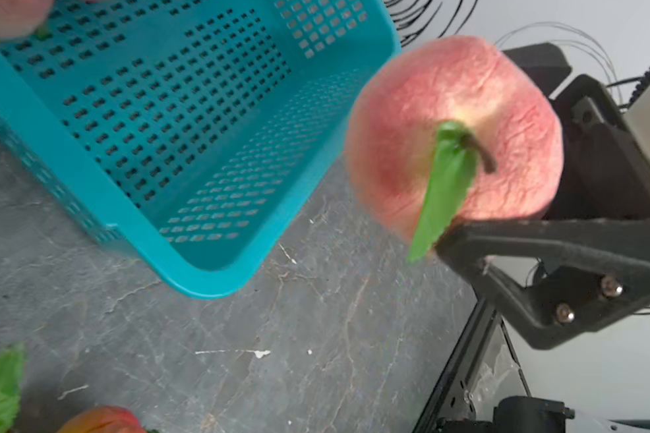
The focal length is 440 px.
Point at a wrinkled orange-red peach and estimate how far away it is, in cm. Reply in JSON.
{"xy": [451, 81], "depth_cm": 14.4}
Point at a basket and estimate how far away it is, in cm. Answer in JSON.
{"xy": [174, 111], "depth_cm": 34.1}
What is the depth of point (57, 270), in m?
0.257
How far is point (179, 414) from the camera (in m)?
0.294
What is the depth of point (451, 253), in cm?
14.8
